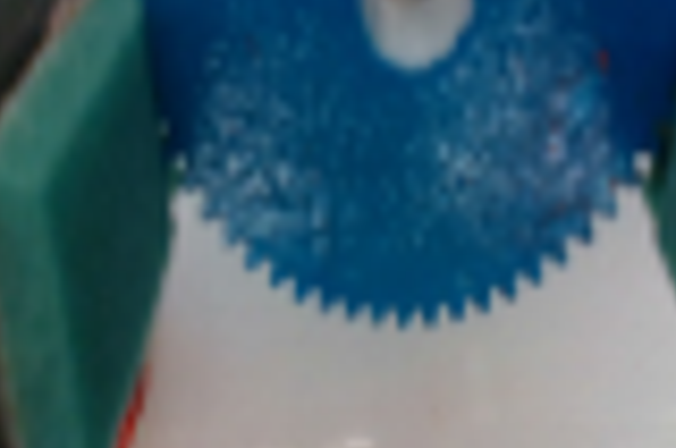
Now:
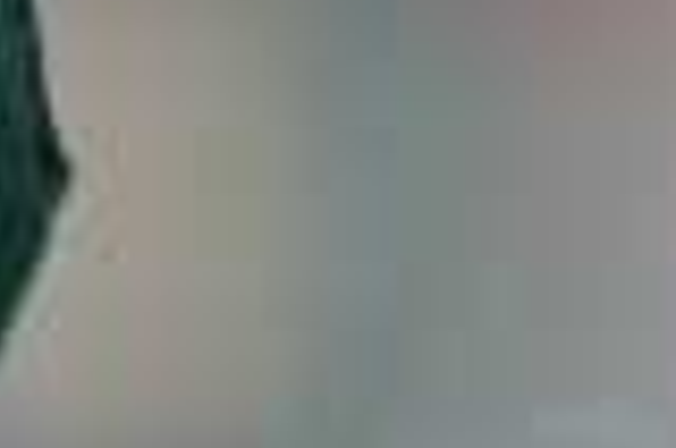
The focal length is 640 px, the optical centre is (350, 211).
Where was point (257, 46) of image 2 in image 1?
out of view
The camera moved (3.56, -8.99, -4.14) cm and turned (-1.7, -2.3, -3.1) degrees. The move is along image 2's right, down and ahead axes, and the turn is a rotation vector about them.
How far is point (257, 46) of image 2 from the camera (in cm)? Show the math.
In image 1: out of view, so can't triangulate
Depth by eye ≈ 28.1 cm
